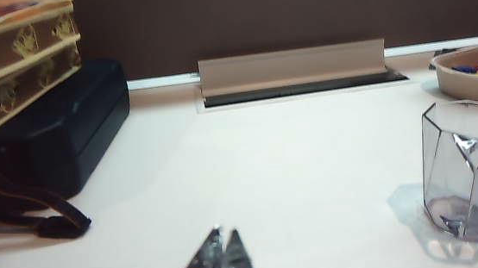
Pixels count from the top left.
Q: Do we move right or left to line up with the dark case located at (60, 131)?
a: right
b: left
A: b
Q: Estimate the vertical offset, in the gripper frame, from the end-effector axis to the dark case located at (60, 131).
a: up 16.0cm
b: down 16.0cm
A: b
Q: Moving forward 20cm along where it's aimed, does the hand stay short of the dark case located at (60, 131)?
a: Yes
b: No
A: a
